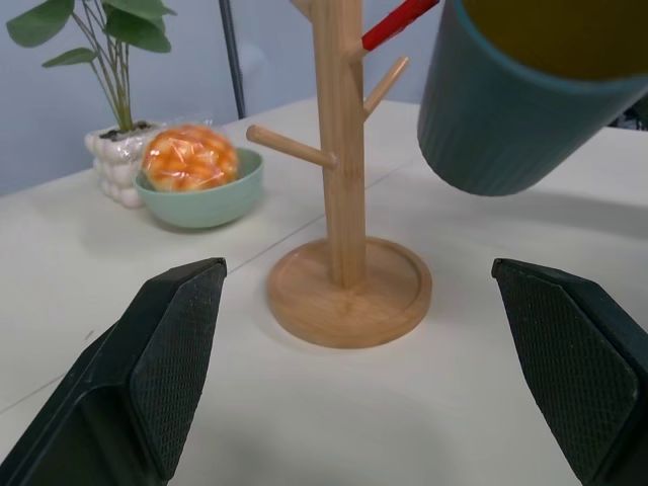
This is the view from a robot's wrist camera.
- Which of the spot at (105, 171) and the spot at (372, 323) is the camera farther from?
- The spot at (105, 171) sits farther back.
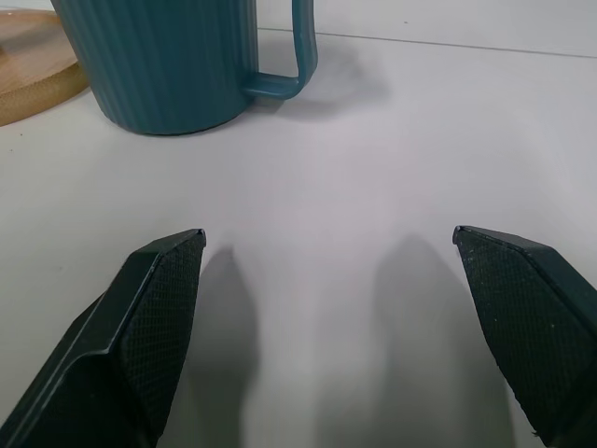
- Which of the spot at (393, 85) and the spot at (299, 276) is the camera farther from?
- The spot at (393, 85) sits farther back.
